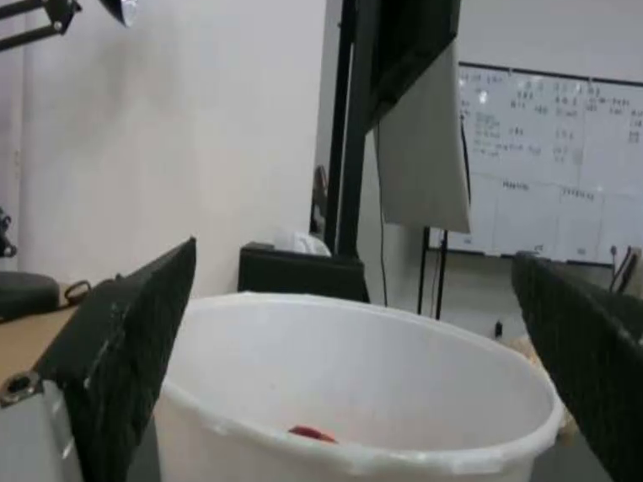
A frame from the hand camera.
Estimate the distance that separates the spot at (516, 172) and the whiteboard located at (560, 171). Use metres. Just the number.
0.31
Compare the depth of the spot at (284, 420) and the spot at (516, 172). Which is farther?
spot at (516, 172)
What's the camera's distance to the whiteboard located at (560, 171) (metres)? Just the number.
2.80
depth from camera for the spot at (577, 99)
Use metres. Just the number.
2.75
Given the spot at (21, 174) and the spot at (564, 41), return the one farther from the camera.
spot at (564, 41)
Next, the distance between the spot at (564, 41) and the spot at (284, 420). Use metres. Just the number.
3.17
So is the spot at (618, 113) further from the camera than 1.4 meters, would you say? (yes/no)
yes
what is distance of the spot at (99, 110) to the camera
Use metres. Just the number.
0.75
